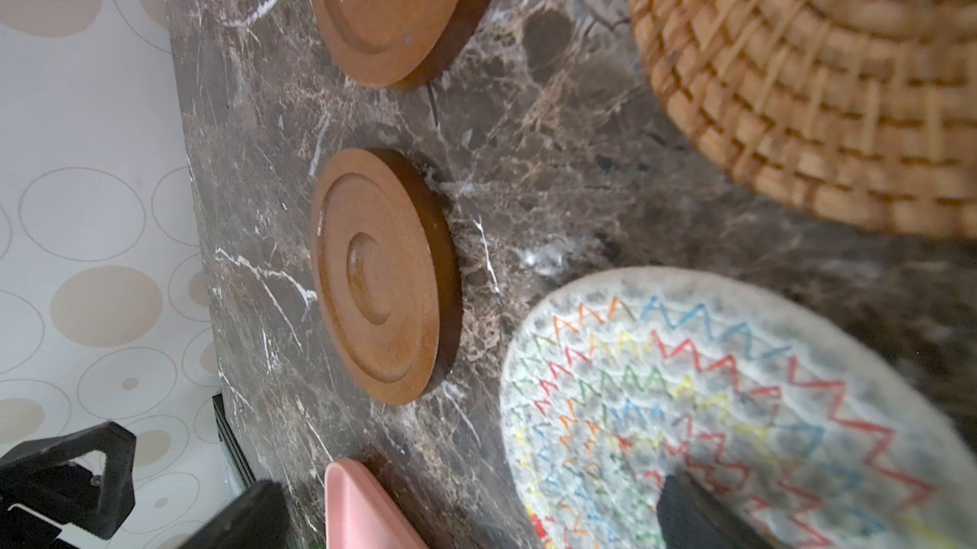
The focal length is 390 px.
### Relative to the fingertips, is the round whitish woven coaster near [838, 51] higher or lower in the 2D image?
higher

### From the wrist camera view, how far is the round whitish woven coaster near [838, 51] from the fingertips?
10.8cm

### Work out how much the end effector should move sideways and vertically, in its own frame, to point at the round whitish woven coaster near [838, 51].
right by 6.0cm, up by 8.9cm

